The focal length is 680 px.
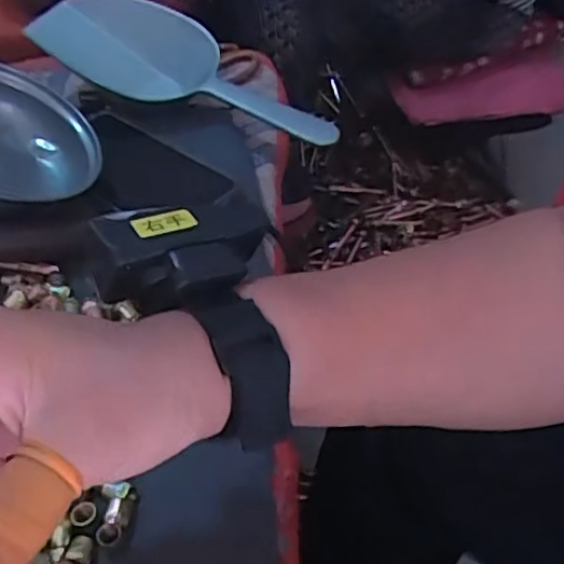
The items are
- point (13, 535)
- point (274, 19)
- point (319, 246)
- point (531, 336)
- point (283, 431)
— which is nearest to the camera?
point (13, 535)

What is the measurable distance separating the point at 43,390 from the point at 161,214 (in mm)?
93

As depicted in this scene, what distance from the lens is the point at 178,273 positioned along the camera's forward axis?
0.814 ft

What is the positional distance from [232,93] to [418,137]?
66.0 cm

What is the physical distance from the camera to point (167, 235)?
260 millimetres

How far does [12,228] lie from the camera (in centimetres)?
42.7

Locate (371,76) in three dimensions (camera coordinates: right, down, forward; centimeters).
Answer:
(13.6, -31.4, 105.9)

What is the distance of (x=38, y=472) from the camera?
190 mm

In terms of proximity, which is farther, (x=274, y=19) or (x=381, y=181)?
(x=381, y=181)

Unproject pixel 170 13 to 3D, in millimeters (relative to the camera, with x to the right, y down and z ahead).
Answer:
(-97, -234, 598)

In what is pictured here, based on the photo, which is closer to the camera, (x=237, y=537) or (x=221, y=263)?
(x=221, y=263)

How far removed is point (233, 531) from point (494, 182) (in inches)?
42.85

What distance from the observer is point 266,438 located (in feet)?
0.840

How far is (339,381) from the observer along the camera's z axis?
266 mm

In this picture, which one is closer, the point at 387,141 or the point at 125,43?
the point at 125,43

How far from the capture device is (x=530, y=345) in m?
0.300

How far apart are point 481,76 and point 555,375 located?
0.910 meters

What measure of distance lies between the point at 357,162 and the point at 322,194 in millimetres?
81

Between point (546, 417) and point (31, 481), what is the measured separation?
24.4 cm

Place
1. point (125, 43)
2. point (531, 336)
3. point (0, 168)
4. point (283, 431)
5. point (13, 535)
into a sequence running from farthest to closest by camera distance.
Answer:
point (125, 43) > point (0, 168) > point (531, 336) > point (283, 431) > point (13, 535)

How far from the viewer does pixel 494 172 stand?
1.253 m

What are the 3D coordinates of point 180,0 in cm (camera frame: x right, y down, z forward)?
(-12.4, -34.4, 84.1)

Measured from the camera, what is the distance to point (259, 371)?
0.794 feet
